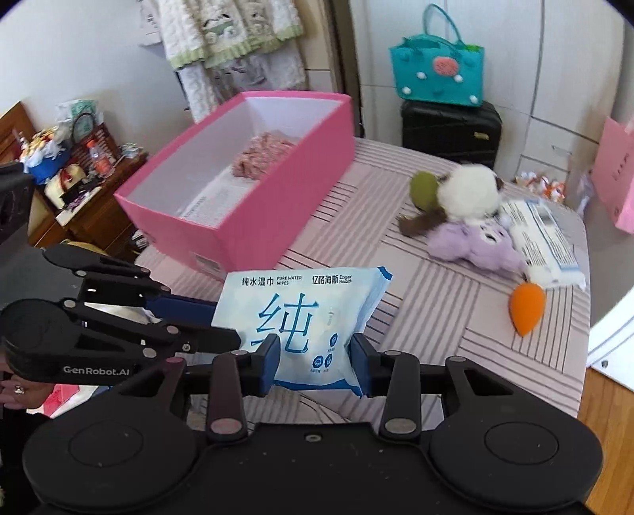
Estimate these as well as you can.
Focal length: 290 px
Question: How distant is the pink box at pixel (285, 190) from the orange drop-shaped toy at pixel (527, 309)?
Answer: 27.9cm.

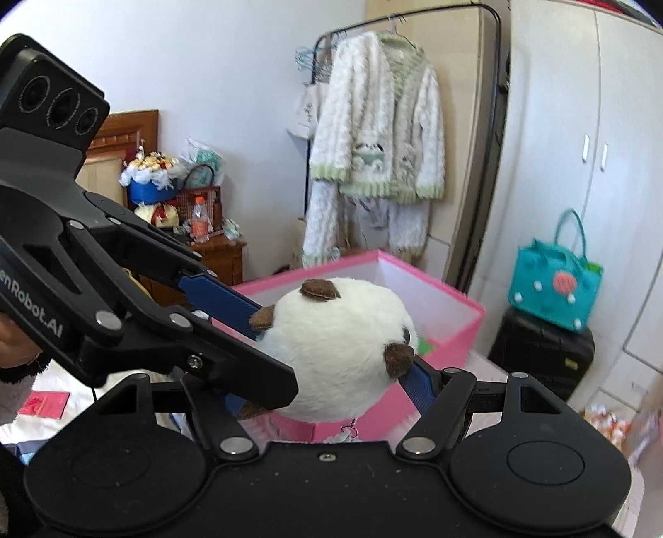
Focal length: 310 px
Question: How distant is the fluffy cardigan at pixel (377, 124) from the pink box at pixel (439, 306)?
Answer: 80.4cm.

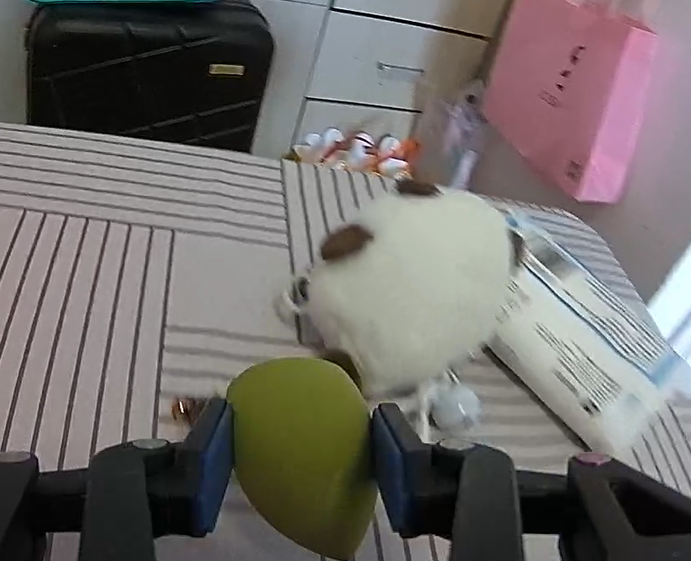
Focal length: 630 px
Question: How distant is the striped bed cover at pixel (58, 291) from the white plush cat at pixel (412, 283)?
Answer: 14.0cm.

